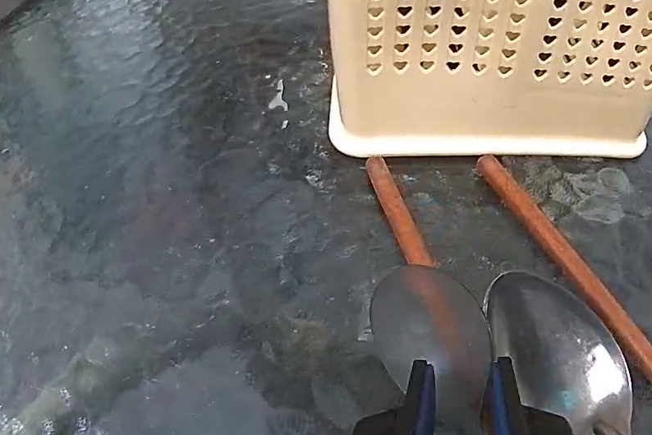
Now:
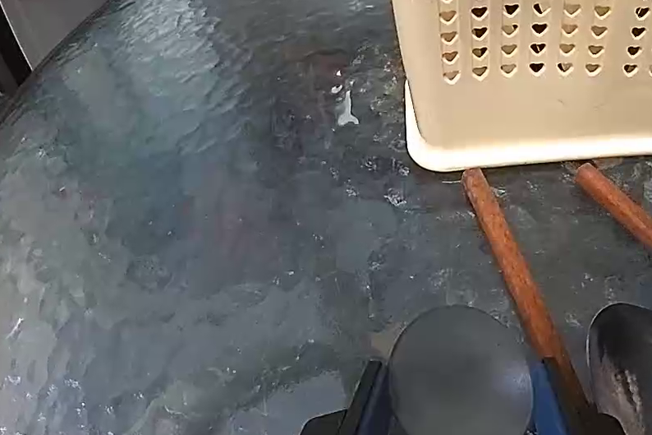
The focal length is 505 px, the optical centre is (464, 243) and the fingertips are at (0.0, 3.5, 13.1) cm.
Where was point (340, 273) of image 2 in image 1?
[256, 243]
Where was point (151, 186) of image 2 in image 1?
[87, 154]
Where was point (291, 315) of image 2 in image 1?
[208, 279]
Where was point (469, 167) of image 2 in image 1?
[381, 154]
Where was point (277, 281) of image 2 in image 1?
[198, 247]
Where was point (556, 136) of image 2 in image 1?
[467, 131]
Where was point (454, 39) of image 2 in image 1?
[379, 34]
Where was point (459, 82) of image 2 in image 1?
[380, 74]
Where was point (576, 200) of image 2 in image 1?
[479, 191]
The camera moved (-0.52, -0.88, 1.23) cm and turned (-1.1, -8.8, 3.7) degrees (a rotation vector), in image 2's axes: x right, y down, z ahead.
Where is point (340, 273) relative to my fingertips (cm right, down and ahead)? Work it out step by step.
Same point in image 1: (256, 243)
Lens distortion: small
Without the rotation = (256, 243) rotated by (1.1, 8.8, -3.7) degrees = (342, 244)
Shift in y = 244 - 273 = -29 px
Pixels from centre = 244 - 243 = 1 px
Depth = (focal length · move down - pixels from centre · move ahead) / shift = (505 · (-0.88) - 1 · 1.23) / (-29) = (-444.4 - 1.23) / (-29) = -445.63 / (-29) = 15.4 cm
Right of the camera = (x - centre x) · depth / focal length = (340 - 464) · 15.4 / 505 = -3.8 cm
Down from the camera = (y - centre y) · depth / focal length = (273 - 243) · 15.4 / 505 = 0.9 cm
Offset = (right, down, depth) - fingertips = (-3.8, 0.9, 15.4) - (0.0, 3.5, 13.1) = (-3.8, -2.6, 2.3) cm
If I closed now, would that point be between the fingertips? no
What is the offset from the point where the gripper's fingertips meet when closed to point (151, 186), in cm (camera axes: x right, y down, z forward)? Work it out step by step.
Same point in image 1: (87, 154)
Lens distortion: too large to triangulate
Estimated depth ≈ 18.1 cm
Right of the camera ≈ -13.1 cm
Down from the camera ≈ -2.4 cm
Offset = (right, down, depth) - fingertips = (-13.1, -2.4, 18.1) - (0.0, 3.5, 13.1) = (-13.1, -5.9, 5.0) cm
If I closed now, would that point be between the fingertips? no
